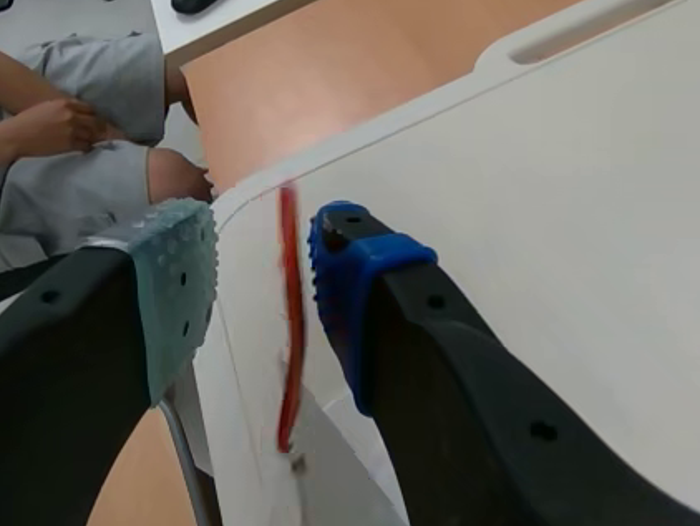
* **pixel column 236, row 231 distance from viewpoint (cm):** 35.9
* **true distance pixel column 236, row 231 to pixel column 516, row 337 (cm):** 16.0
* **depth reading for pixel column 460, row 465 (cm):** 7.4
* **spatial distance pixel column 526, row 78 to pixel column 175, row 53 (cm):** 59.7
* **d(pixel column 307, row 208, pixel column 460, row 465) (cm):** 28.8
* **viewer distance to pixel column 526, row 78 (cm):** 36.0
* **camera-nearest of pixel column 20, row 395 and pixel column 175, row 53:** pixel column 20, row 395
